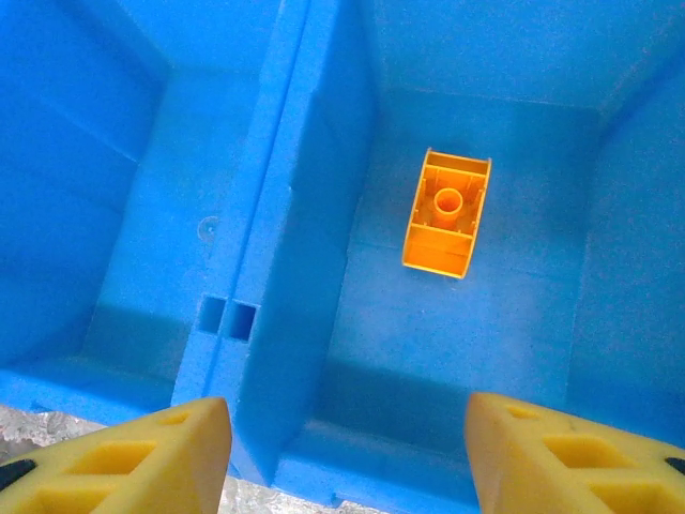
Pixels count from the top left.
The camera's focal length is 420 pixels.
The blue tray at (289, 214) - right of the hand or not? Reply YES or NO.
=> NO
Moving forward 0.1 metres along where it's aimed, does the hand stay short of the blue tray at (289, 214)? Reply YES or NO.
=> NO
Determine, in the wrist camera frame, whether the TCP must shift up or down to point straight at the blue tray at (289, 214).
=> up
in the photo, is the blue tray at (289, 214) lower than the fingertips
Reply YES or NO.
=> NO
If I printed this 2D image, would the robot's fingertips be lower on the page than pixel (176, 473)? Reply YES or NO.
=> NO
